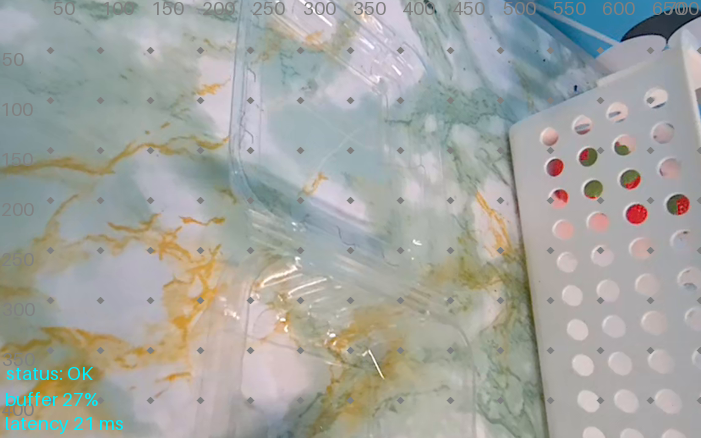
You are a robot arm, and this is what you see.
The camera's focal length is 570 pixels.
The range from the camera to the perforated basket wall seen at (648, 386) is 25.8 centimetres.
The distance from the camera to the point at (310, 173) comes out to 19.8 centimetres.
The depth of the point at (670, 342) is 25.6 centimetres.
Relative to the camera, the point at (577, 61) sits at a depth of 42.5 centimetres.
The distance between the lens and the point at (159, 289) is 14.4 centimetres.
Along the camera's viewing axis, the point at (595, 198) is 28.4 centimetres out.
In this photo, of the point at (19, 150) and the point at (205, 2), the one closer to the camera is the point at (19, 150).
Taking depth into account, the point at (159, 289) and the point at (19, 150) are 4.7 centimetres apart.
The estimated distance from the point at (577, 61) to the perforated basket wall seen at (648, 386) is 23.6 centimetres.
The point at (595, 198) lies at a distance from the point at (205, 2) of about 19.7 centimetres.
